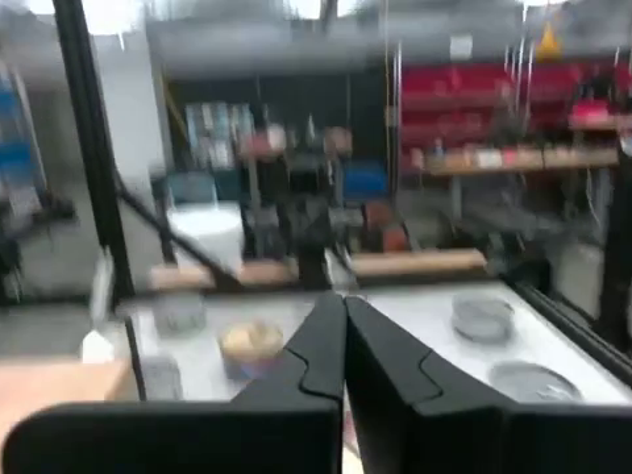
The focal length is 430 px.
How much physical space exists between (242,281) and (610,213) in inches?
70.70

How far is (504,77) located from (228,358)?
4283mm

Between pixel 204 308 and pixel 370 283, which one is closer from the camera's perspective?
pixel 204 308

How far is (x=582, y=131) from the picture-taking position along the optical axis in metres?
3.797

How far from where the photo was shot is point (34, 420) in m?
0.034

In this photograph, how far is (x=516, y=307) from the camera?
2.350 ft

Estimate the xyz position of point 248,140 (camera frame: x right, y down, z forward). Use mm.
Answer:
(-494, -701, 3080)

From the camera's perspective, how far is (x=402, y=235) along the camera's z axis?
2399 mm

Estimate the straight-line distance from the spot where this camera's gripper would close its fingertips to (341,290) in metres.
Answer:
0.703

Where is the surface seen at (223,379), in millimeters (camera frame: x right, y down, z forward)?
(-121, 186, 550)

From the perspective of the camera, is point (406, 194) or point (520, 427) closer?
point (520, 427)

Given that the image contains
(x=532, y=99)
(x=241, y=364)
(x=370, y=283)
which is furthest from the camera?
(x=532, y=99)

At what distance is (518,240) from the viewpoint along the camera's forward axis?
225.7 centimetres

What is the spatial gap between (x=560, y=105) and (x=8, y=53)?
197.54 inches

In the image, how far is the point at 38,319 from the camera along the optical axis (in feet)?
2.457

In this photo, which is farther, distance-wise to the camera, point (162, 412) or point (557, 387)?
point (557, 387)

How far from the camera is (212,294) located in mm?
808

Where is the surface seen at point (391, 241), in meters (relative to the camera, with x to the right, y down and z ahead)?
(0.417, 0.026, 2.377)

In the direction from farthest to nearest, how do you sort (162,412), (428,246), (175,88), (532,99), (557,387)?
(532,99), (175,88), (428,246), (557,387), (162,412)

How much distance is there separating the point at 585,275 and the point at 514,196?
93.0cm

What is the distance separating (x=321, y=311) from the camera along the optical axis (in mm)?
95

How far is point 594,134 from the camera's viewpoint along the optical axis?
3.768 m

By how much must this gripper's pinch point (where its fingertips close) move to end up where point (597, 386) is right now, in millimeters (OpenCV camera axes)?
(327, 159, 401)

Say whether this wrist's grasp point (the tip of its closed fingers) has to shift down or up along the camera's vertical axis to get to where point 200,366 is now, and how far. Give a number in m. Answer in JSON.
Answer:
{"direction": "down", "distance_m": 0.160}

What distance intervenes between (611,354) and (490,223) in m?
2.027

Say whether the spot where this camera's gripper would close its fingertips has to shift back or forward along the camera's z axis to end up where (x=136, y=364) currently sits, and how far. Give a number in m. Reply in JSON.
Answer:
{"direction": "forward", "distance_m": 0.248}

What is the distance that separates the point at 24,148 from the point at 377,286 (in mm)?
4065
